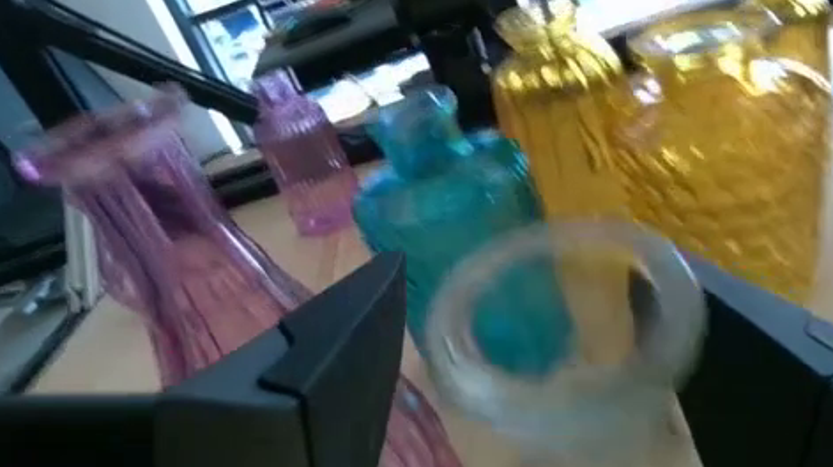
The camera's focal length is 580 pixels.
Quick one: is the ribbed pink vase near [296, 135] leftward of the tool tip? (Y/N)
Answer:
Y
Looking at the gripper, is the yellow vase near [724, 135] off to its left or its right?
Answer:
right
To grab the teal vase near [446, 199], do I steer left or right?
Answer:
left
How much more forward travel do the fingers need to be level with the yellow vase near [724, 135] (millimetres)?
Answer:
~70 mm
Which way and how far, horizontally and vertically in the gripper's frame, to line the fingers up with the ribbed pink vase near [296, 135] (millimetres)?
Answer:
left by 149 mm, then down by 73 mm
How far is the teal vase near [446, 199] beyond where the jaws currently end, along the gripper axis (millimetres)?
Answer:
~64 mm
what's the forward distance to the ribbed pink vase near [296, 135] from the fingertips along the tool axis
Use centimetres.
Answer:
~33.0 cm
